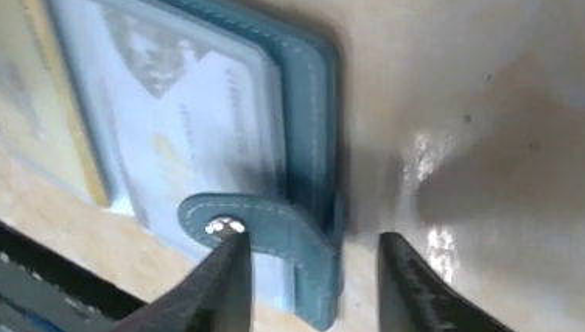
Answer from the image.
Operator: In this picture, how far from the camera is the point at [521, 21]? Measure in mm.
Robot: ~101 mm
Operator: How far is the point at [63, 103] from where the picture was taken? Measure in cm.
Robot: ~19.3 cm
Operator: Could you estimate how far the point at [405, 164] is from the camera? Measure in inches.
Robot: ~5.4 in
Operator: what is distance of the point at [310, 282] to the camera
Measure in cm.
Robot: ~17.7 cm
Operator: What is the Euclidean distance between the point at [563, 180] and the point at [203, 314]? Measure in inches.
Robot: ~2.6 in
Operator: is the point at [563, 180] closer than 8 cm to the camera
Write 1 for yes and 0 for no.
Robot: 0
